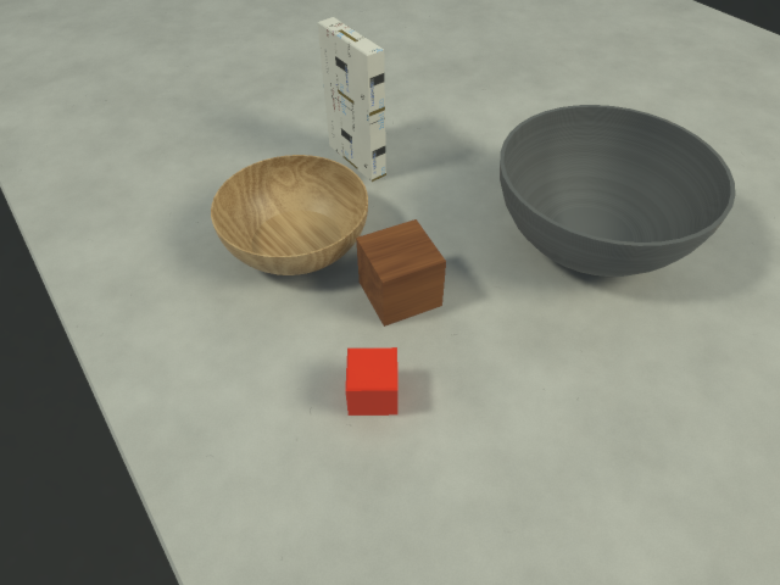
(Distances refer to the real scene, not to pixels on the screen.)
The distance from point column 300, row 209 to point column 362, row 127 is 8.5 centimeters.
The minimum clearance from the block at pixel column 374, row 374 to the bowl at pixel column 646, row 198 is 12.6 centimeters.
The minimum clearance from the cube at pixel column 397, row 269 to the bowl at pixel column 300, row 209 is 0.8 centimeters.
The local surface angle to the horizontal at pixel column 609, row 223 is 0 deg.
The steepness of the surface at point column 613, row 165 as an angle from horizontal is 54 deg.
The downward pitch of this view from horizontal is 49 deg.
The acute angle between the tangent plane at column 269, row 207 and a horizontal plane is 42 deg.
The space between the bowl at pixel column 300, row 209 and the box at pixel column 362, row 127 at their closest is 3.8 centimeters.
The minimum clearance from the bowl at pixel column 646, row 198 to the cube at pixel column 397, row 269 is 6.2 centimeters.
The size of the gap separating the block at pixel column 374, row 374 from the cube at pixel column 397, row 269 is 4.0 centimeters.
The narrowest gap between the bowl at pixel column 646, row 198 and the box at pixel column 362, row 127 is 10.1 centimeters.
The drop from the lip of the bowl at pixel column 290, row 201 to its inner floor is 3.9 centimeters.
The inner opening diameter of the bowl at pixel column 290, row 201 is 11.3 centimeters.
